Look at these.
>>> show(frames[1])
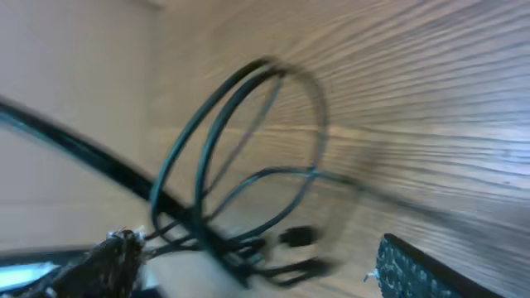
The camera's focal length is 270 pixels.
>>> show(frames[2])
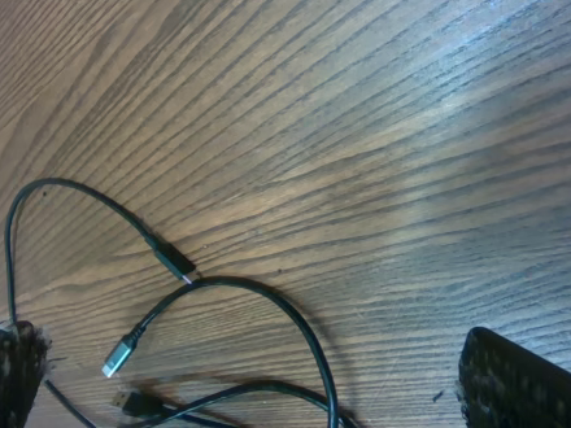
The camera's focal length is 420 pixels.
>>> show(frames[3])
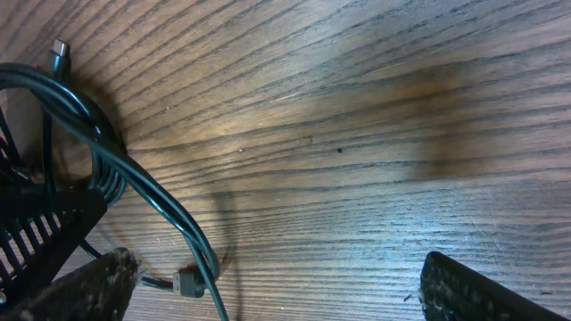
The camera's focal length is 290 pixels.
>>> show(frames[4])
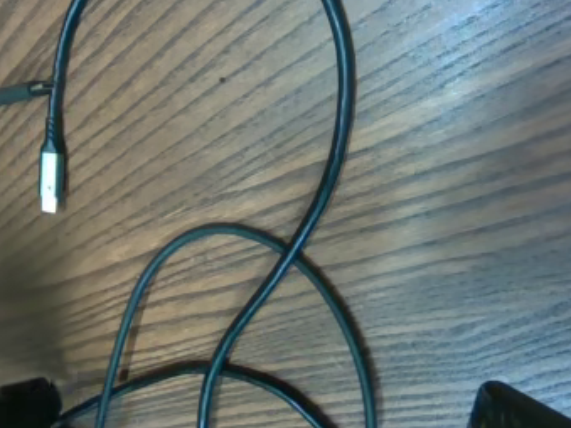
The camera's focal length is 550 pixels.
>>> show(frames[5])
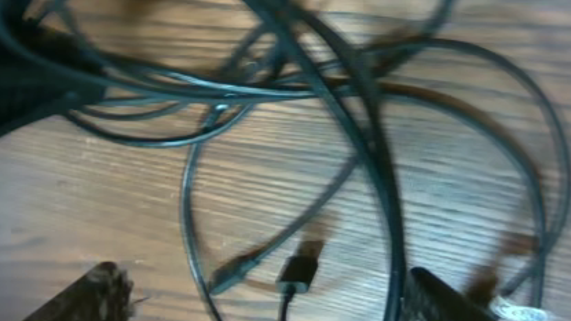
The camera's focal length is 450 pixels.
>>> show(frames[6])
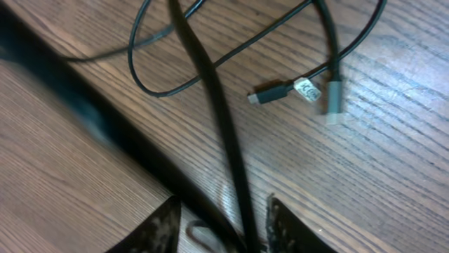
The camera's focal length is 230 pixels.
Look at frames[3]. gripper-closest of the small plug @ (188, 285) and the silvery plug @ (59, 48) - the small plug
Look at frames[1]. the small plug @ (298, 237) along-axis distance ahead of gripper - 18.8 cm
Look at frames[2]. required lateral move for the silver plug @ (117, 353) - left
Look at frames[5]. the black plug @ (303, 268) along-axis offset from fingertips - 10.2 cm
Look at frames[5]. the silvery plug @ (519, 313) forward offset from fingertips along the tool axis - 6.8 cm
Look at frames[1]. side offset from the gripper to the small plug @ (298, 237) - right: 4.4 cm
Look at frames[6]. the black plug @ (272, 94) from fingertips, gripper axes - right: 3.6 cm, up: 1.9 cm, forward: 9.2 cm
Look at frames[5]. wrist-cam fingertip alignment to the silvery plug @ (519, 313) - right: 10.6 cm, down: 8.1 cm
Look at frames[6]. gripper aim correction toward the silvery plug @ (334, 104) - right: 7.8 cm, up: 1.5 cm
